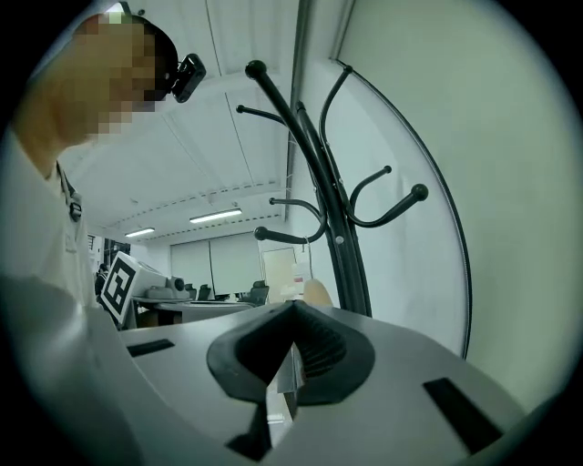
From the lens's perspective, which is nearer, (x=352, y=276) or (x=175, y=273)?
(x=352, y=276)

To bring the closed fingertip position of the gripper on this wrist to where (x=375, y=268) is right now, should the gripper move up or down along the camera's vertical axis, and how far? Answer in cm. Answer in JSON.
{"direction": "down", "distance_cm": 9.6}

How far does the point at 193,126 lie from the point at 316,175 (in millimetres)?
1859

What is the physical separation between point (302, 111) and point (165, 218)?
414.0 centimetres

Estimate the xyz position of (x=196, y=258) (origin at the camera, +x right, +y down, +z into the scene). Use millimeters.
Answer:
(-3336, 915, 4146)

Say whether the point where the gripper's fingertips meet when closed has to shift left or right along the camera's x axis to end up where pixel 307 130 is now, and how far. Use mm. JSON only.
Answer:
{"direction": "right", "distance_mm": 39}

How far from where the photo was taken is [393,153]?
0.319 m

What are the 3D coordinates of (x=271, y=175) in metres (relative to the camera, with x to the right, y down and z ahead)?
(-0.384, -1.047, 2.389)

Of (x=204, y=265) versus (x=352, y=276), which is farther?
(x=204, y=265)

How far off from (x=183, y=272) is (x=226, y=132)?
15.750 feet

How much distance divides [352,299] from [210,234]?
16.286 ft

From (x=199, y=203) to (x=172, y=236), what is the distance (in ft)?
9.921

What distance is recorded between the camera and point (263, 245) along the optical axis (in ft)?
14.101

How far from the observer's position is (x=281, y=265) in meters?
4.134

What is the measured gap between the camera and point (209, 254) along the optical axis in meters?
4.216

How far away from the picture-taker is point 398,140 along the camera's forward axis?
292 millimetres

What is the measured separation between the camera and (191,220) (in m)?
2.604

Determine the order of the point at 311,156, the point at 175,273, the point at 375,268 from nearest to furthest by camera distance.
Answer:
the point at 311,156 < the point at 375,268 < the point at 175,273

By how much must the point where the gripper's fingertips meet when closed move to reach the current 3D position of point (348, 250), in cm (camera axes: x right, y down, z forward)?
(9.1, -2.5, 9.3)

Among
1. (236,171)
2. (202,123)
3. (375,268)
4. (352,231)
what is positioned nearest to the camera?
(352,231)

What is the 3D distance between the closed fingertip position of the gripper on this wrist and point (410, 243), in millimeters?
410

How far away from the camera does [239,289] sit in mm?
3967

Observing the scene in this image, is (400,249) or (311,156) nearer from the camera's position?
(311,156)

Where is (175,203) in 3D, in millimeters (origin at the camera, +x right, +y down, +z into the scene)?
(-2583, -640, 2454)

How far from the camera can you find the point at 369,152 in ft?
1.406

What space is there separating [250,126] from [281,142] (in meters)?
0.419

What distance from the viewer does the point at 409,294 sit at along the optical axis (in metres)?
0.334
